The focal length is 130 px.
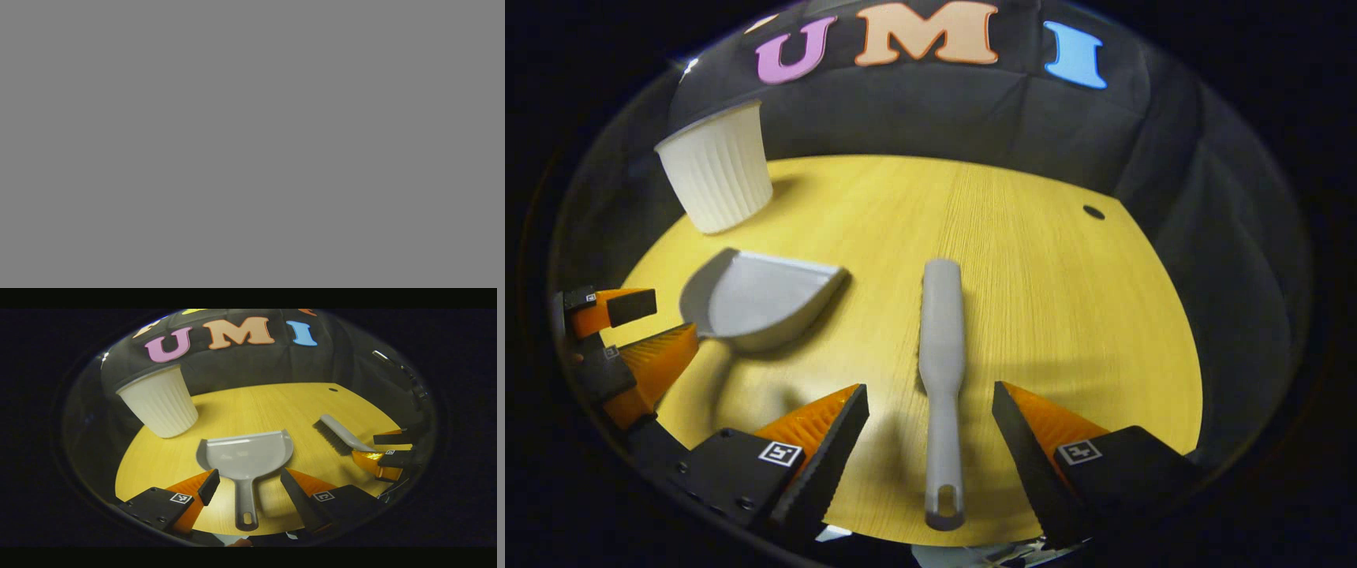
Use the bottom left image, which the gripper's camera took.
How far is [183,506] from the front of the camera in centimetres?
5.6

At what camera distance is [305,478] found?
0.103 m

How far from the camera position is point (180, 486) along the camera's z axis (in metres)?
0.087

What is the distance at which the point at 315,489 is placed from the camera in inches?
3.20

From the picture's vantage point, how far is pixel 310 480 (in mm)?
97

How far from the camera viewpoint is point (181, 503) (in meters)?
0.059

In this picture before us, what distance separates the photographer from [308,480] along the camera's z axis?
0.098 meters
